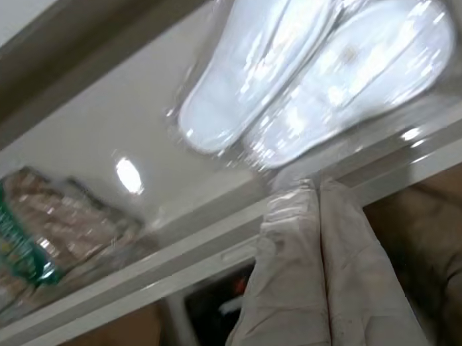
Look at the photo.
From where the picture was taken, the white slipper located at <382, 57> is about 479mm away.
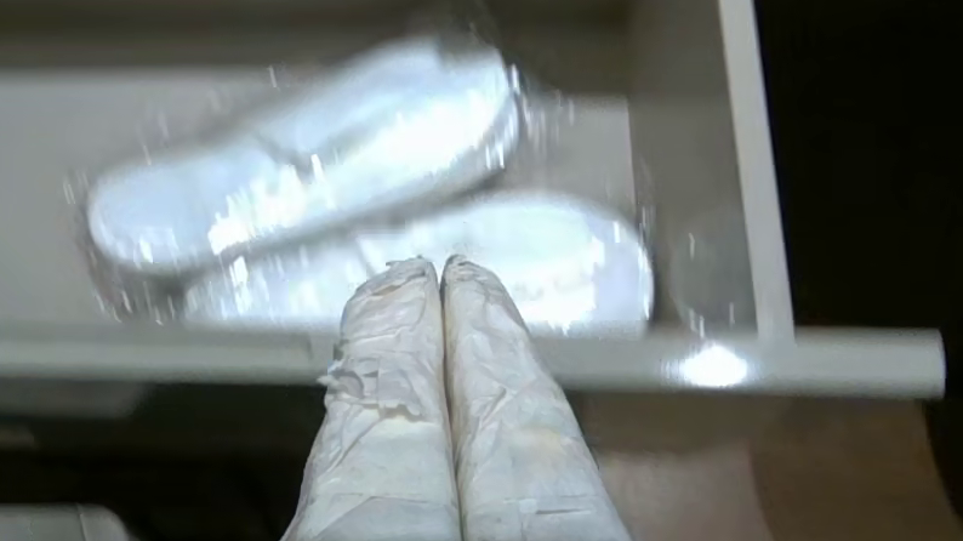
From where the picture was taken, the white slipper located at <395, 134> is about 471mm away.
